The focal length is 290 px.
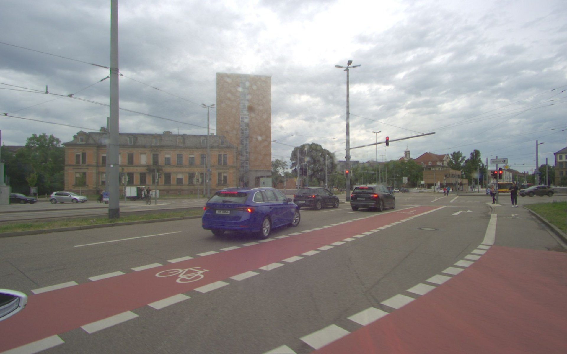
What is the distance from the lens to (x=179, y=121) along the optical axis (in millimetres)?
18608

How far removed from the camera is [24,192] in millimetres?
62304

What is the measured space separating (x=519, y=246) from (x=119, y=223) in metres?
12.7

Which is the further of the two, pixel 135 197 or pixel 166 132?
pixel 166 132

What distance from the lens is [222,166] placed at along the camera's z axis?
66927mm

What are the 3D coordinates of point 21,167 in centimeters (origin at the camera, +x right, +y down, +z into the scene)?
(-5381, -293, 5951)

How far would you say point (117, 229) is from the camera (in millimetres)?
9723

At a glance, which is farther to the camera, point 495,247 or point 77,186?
point 77,186

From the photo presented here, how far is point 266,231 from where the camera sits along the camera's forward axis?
27.6 feet

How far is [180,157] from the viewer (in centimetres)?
6639

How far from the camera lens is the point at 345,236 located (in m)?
9.03

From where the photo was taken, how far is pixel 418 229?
10308 millimetres

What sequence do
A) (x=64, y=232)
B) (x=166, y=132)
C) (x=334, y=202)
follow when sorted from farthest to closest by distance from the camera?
(x=166, y=132), (x=334, y=202), (x=64, y=232)

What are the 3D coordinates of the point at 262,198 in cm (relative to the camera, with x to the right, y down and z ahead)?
(-62, 47, 859)

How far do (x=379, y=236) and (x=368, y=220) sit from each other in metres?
4.19

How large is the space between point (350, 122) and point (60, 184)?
253 feet

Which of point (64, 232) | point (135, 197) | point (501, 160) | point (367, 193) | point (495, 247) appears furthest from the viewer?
point (135, 197)

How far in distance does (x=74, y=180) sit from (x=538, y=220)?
74299mm

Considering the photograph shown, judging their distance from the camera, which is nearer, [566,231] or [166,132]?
[566,231]

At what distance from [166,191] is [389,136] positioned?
53005 millimetres

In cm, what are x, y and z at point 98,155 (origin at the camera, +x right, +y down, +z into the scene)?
(-4030, -569, 6293)

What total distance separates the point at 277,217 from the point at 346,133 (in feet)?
74.6

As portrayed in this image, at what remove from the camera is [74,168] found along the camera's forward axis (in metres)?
61.8
